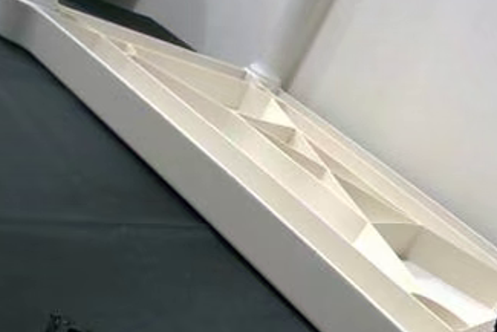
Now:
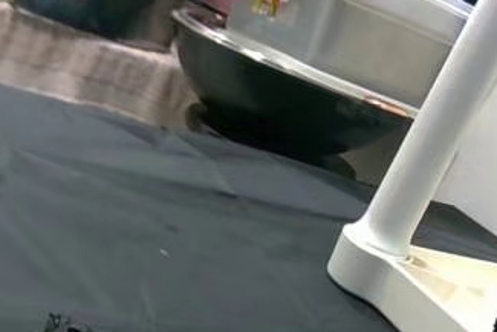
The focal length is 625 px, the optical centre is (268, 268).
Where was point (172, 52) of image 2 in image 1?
out of view
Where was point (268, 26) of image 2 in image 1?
out of view
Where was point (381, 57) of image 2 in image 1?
out of view
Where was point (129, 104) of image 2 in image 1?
out of view
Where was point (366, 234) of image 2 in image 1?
out of view
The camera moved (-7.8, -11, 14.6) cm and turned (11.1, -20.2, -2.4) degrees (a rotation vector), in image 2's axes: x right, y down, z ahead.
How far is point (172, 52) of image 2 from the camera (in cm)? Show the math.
Match in image 1: out of view, so can't triangulate
Depth by eye ~ 105.9 cm
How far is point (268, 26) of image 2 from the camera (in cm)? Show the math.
Match in image 1: out of view, so can't triangulate
Depth by eye ~ 85.5 cm
